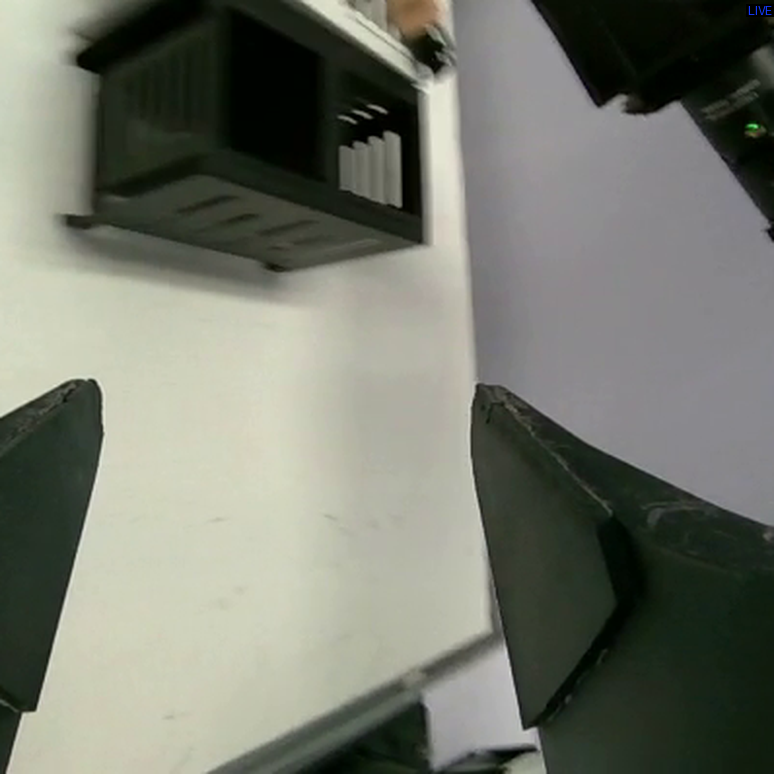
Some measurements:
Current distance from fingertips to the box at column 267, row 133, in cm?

about 33.4 cm

